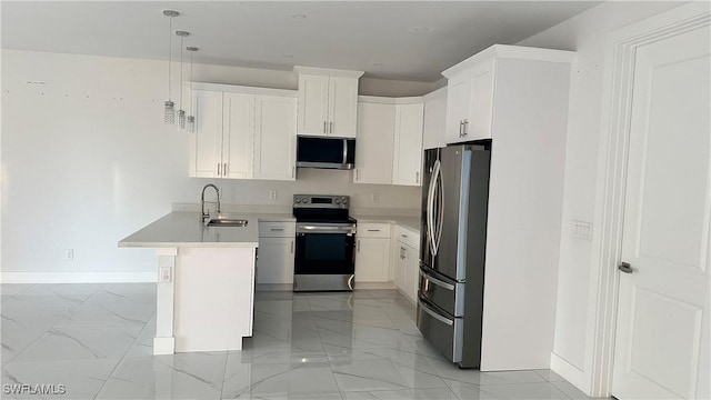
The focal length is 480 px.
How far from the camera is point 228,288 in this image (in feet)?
12.0

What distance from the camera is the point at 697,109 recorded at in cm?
254

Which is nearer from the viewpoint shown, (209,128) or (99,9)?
(99,9)

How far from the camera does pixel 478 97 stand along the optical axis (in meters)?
3.49

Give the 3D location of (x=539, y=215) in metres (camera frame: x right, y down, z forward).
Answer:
(1.32, 0.11, 3.43)

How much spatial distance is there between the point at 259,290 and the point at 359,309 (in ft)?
4.06

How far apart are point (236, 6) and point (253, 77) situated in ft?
7.32

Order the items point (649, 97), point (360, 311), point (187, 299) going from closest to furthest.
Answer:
point (649, 97) < point (187, 299) < point (360, 311)

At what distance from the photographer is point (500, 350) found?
345cm

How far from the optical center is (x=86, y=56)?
533 cm

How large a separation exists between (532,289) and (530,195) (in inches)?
27.0

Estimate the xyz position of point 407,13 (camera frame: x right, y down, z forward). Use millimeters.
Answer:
(382, -1375, 3525)

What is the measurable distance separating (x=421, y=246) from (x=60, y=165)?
4182mm

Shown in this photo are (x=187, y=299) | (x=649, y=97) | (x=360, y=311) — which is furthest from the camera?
(x=360, y=311)

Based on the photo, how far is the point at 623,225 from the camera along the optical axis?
3018mm

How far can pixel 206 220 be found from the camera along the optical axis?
15.8ft

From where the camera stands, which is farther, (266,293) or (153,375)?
(266,293)

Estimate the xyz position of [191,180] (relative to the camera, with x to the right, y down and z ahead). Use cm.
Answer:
(-193, -23, 561)

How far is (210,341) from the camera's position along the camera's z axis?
3650 millimetres

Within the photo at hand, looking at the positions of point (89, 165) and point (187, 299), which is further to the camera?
point (89, 165)

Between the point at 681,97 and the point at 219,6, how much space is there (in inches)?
120

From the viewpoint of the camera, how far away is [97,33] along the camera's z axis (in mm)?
4410

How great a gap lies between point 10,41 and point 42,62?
445 mm
